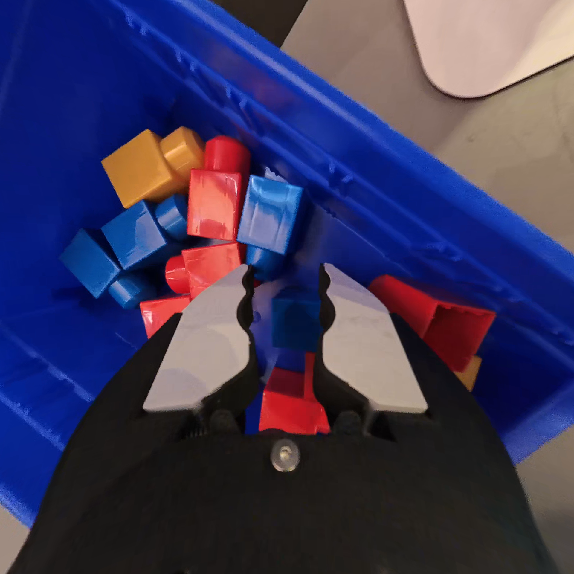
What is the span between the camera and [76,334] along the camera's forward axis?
0.19 metres

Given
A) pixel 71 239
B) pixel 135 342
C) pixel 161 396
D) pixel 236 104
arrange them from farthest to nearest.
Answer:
pixel 135 342 → pixel 71 239 → pixel 236 104 → pixel 161 396

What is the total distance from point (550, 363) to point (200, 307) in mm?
164

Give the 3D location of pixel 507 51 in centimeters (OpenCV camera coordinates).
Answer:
(11.6, -12.4, 12.7)

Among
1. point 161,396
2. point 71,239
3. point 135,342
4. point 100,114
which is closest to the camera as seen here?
point 161,396

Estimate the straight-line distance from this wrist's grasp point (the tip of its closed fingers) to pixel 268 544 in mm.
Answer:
116

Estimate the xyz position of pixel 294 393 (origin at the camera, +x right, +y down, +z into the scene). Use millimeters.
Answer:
(5, 69, 156)

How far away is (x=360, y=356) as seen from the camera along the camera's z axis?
2.93 inches

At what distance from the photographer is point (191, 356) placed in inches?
2.93

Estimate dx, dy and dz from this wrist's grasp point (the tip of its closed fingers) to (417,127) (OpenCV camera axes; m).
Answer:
(0.078, -0.085, 0.001)

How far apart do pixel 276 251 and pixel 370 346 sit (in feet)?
0.26

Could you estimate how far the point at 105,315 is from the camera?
0.21 metres

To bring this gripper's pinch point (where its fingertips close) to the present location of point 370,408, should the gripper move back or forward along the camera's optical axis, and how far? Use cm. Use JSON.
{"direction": "back", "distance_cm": 8.1}

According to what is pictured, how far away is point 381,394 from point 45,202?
0.654 ft

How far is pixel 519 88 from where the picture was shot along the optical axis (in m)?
0.13

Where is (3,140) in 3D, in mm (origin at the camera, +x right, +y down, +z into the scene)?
(-132, -68, 112)

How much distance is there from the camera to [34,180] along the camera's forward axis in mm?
130

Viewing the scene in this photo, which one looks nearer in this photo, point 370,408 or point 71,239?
point 370,408

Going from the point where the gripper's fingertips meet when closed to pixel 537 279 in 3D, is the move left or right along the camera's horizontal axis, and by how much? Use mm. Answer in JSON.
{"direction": "right", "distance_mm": 68}

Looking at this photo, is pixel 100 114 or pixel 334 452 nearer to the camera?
pixel 334 452

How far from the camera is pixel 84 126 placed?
13.2 centimetres

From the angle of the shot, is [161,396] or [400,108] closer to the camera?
[161,396]

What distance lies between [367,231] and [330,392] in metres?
0.10

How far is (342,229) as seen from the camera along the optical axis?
158 mm

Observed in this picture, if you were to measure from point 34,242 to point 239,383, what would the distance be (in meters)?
0.17

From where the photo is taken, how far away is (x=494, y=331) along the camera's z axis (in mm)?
132
